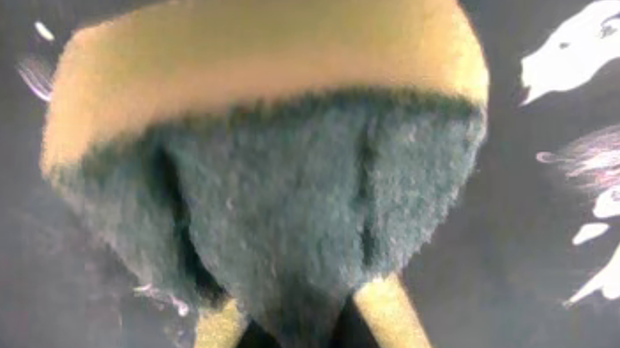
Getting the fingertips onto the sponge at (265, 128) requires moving 0.5 cm left, 3.9 cm up and 0.5 cm back.
